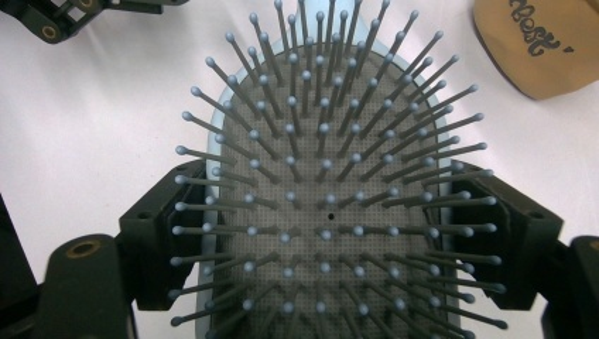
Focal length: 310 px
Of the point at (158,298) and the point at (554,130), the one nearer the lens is the point at (158,298).
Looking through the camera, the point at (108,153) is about 16.3 cm away.
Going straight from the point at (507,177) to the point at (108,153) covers 21.8 cm.
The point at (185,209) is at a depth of 7.1 cm.
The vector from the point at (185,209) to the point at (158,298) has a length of 2.0 cm.
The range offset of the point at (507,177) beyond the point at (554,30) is 2.9 cm.
